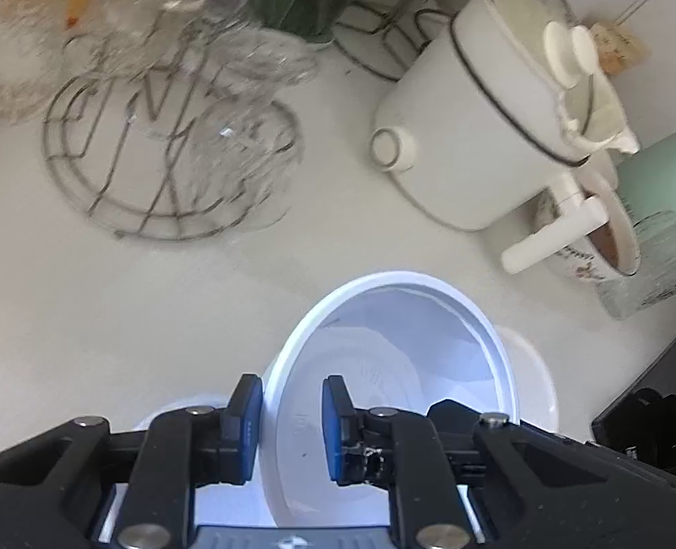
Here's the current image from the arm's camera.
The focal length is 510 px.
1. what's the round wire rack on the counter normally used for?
it's normally used to hold hot pots or dishes off the surface, or to let things cool or dry.
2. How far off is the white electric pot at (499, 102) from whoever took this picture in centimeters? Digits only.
34.9
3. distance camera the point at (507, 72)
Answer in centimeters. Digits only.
33.2
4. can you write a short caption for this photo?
a black gripper reaches over a cluttered pale countertop with kitchen items on it.
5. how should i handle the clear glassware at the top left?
gently, since it could break
